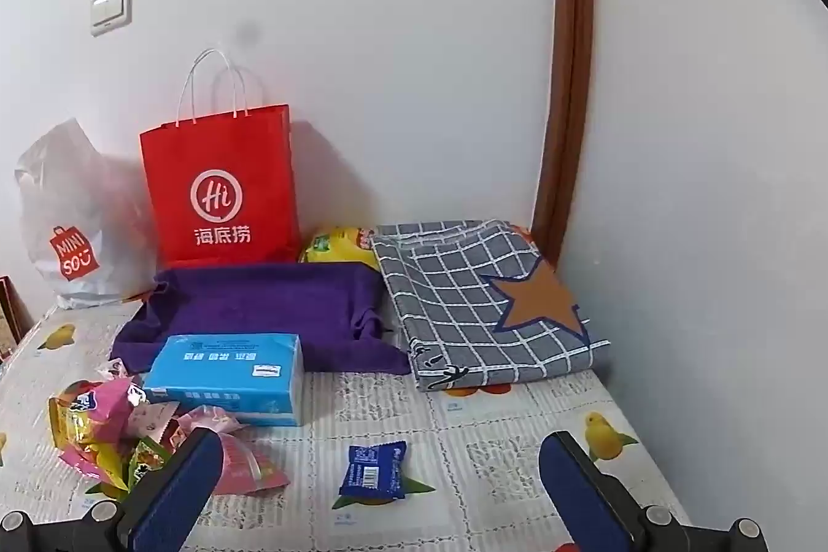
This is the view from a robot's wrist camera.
Would a gripper nudging the white plastic bag seen at column 89, row 237 straight to the image's closest side edge push it right or left? Answer: left
If a spotlight crossed the photo starting at the left edge, would it light the white plastic bag seen at column 89, row 237 before or after lighting the centre? Answer: before
Suppose the small blue packet seen at column 375, row 468 stays put and the blue tissue pack seen at column 242, row 373 gets nudged toward it. Seen from the camera, does the blue tissue pack seen at column 242, row 373 slide right or left? Answer: right
If the photo were flipped horizontally, which side would the blue tissue pack seen at column 242, row 373 be on, right or left? Answer: right
